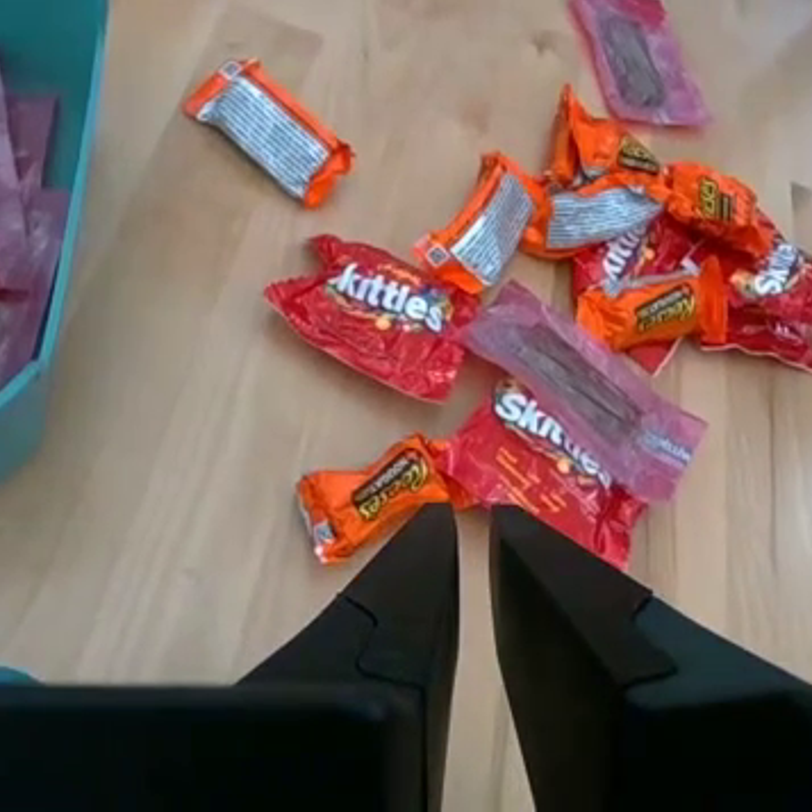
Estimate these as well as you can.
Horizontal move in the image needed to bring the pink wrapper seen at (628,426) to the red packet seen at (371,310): left.
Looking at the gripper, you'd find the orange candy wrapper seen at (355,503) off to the left in this shot.
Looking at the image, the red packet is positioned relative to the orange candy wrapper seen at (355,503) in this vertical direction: up.
